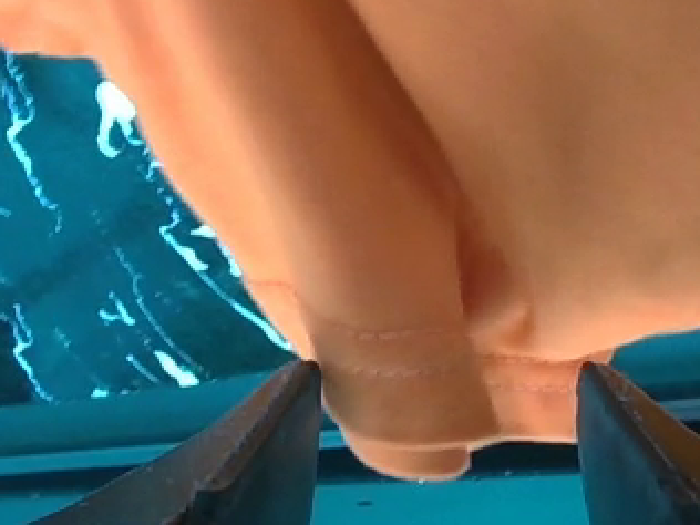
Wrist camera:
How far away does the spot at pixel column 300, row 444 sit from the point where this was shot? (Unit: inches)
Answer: Estimated at 5.2 in.
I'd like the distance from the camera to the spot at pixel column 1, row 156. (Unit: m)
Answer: It's roughly 0.215 m from the lens.
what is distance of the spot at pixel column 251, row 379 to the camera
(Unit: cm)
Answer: Maybe 23.5 cm.
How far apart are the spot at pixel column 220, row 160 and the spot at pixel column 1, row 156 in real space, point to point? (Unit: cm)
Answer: Around 8.3 cm, point to point.
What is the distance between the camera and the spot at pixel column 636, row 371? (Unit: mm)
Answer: Somewhere near 188 mm.
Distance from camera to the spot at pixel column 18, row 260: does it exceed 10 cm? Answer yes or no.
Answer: yes
